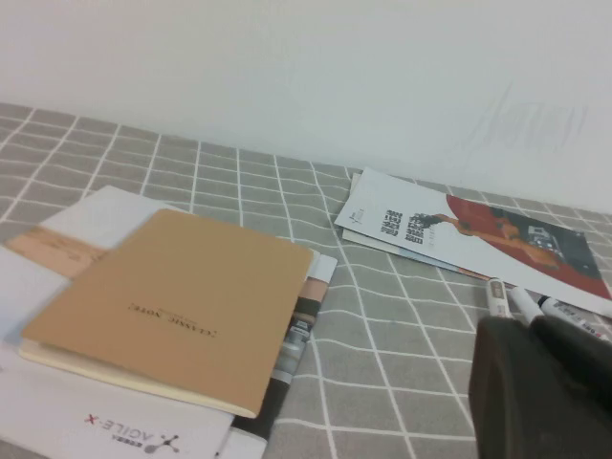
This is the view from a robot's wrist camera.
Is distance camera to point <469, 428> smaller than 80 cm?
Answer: Yes
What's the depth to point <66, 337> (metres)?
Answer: ~0.344 m
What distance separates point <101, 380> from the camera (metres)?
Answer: ~0.332 m
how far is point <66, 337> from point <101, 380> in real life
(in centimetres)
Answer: ~3.6 cm
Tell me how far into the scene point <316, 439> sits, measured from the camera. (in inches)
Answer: ~13.1 in
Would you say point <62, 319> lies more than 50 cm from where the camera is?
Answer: No
